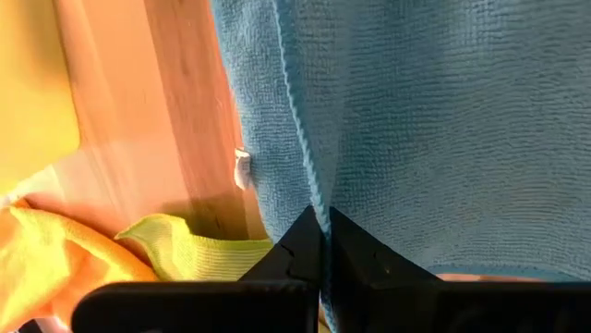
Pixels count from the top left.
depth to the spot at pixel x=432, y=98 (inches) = 4.5
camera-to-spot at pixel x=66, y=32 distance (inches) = 6.9
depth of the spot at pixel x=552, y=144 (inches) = 4.4
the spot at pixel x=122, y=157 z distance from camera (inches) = 8.1
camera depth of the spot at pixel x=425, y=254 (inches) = 5.6
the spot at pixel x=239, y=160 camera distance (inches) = 5.8
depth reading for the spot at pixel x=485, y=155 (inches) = 4.7
